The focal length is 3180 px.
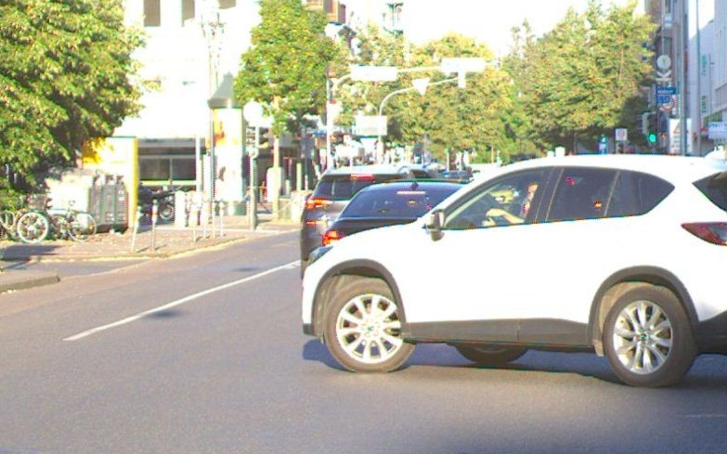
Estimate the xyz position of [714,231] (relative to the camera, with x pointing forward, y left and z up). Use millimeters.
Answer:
(22389, -2475, -32)

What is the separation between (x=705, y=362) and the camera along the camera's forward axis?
882 inches

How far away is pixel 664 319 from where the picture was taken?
74.5 ft

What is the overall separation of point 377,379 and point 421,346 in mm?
1259

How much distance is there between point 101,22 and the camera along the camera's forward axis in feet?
255

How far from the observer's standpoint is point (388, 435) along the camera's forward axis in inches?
710

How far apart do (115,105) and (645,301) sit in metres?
54.5

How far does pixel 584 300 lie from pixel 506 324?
746 millimetres

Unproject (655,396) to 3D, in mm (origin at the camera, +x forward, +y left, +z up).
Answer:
(21448, -1968, -1144)

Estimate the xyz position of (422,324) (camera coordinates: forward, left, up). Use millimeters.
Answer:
(24347, -452, -741)

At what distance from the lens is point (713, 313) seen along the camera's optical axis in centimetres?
2235

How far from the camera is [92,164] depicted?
7737 cm

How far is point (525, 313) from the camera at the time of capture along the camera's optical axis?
23502 millimetres

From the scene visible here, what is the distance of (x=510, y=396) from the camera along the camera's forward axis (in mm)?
21372

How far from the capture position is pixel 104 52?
7606cm
